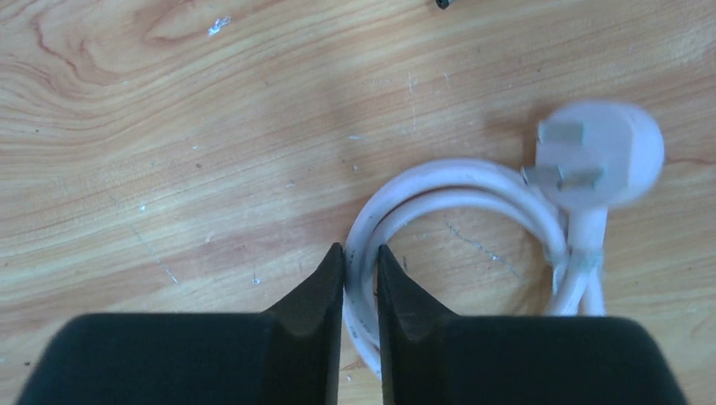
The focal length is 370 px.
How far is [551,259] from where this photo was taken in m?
0.144

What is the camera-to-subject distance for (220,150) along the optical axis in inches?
5.80

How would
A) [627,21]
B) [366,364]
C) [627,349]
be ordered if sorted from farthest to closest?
[366,364] > [627,21] > [627,349]

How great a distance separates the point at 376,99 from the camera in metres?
0.141

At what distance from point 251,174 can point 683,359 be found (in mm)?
202

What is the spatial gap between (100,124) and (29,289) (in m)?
0.085

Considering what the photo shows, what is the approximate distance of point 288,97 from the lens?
142 mm

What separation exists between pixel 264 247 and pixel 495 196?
97 mm

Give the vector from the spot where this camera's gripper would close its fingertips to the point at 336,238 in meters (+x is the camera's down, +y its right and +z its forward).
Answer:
(-0.005, -0.011, 0.003)

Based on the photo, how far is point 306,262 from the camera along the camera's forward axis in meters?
0.155

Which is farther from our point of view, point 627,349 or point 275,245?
point 275,245

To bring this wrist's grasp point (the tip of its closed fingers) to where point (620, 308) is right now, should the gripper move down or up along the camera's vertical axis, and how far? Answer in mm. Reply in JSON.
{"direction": "down", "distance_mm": 25}

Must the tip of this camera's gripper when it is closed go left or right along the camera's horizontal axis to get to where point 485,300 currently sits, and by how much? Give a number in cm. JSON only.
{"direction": "right", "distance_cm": 5.2}

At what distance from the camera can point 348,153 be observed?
14.6 centimetres

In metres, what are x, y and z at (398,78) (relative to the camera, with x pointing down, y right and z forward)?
(-0.049, 0.013, 0.139)

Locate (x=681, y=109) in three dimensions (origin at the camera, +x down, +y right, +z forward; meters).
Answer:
(-0.037, 0.121, 0.137)

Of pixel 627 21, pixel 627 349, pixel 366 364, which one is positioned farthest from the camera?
pixel 366 364

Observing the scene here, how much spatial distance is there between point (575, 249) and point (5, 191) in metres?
0.236

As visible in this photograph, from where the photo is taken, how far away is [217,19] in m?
0.137

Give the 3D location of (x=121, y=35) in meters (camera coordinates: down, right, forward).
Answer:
(-0.067, -0.094, 0.140)

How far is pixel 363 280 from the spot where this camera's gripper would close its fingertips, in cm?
1.2

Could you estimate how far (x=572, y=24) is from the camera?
13.3cm

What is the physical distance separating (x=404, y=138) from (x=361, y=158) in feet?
0.061

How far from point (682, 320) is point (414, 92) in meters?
0.149

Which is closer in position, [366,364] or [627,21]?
[627,21]

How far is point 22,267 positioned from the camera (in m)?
0.161
